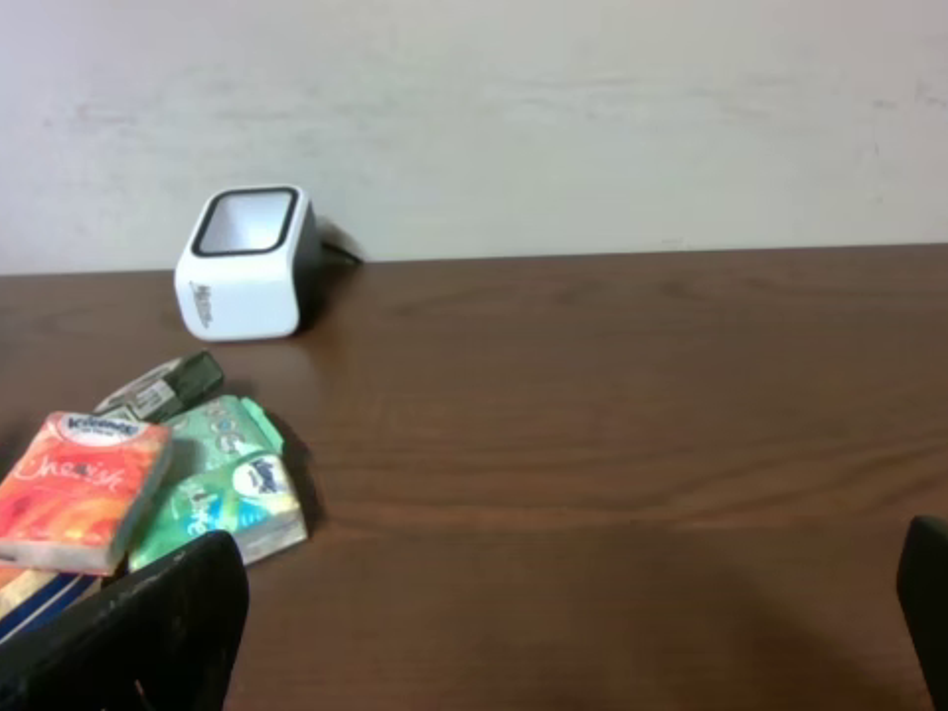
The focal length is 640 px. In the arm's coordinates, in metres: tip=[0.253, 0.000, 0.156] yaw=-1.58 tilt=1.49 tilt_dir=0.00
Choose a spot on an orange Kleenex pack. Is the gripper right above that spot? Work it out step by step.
Orange Kleenex pack: pixel (56, 520)
Spot straight below the gripper: below the picture
Error right in the picture ≈ -0.213 m
Error up in the picture ≈ 0.125 m
Picture right, in the arm's axes = (cos(yaw), sin(yaw)) = (cos(-1.58), sin(-1.58)) = (-0.009, -1.000)
Picture up, in the arm's axes = (-sin(yaw), cos(yaw)) = (1.000, -0.009)
Move = error right × picture right + error up × picture up = -0.213 × (-0.009, -1.000) + 0.125 × (1.000, -0.009) = (0.127, 0.212) m
New position = tip + move = (0.253, 0.000) + (0.127, 0.212) = (0.380, 0.212) m
Length of the move = √(0.127² + 0.212²) = 0.247 m
Lined up (within 0.02 m)? 0.247 ≥ 0.02, so no
